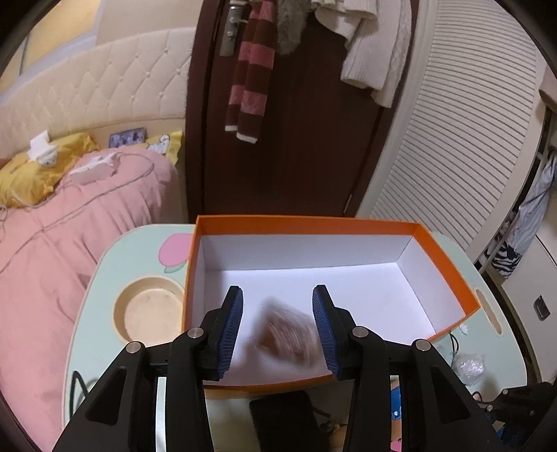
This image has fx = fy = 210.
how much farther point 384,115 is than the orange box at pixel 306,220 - 502 millimeters
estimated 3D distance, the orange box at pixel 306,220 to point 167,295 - 148 millimeters
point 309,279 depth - 211 millimeters
